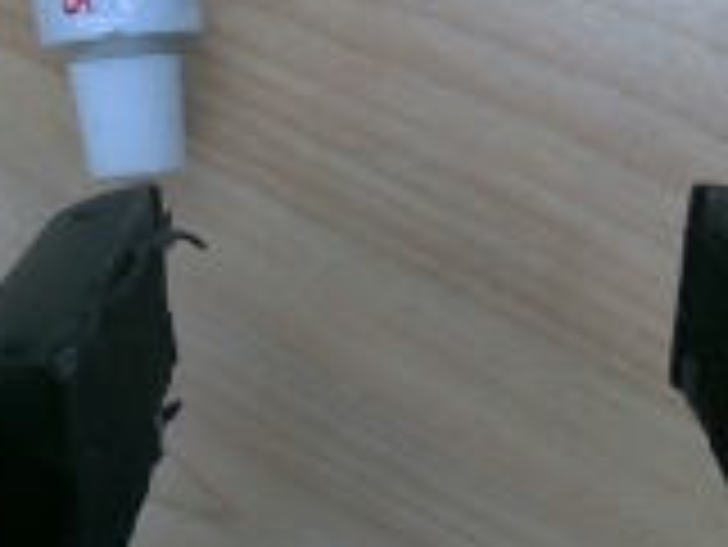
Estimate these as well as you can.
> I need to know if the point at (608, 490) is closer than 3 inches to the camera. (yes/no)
No
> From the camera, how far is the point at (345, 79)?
Close to 5.6 inches.
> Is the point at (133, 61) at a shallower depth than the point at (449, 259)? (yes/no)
Yes
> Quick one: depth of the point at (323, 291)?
Its depth is about 6.0 inches.
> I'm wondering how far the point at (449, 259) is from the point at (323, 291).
Around 0.8 inches.
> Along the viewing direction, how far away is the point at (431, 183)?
I'd estimate 5.8 inches.
